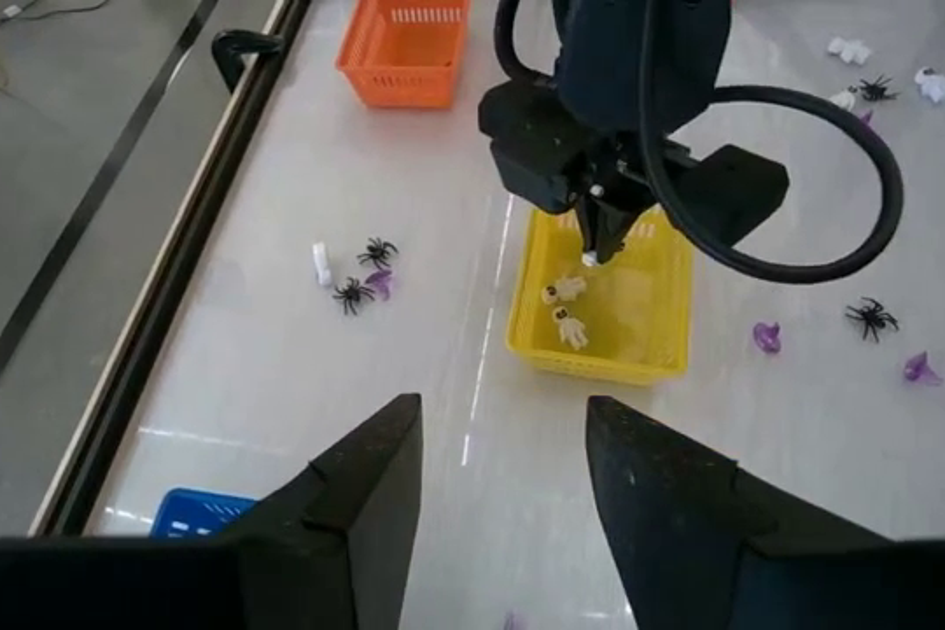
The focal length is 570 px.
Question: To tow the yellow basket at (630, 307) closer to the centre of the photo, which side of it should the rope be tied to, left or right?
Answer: left

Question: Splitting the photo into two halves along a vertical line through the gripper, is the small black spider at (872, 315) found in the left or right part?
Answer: right

